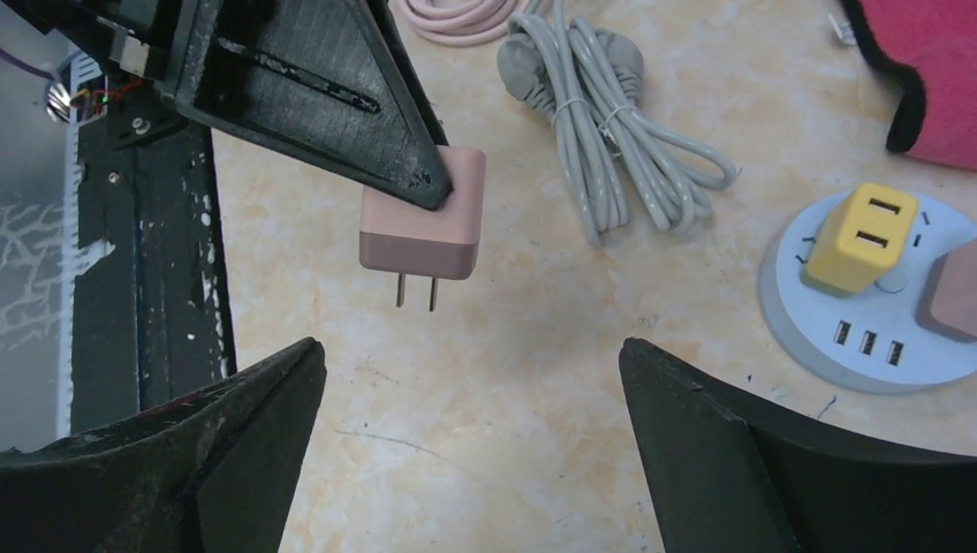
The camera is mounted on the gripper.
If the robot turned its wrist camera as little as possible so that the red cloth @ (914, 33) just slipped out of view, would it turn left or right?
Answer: left
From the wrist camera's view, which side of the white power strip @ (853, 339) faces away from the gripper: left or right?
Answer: right
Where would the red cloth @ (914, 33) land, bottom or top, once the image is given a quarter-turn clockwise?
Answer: bottom
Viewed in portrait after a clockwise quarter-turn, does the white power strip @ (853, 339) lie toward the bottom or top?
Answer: bottom
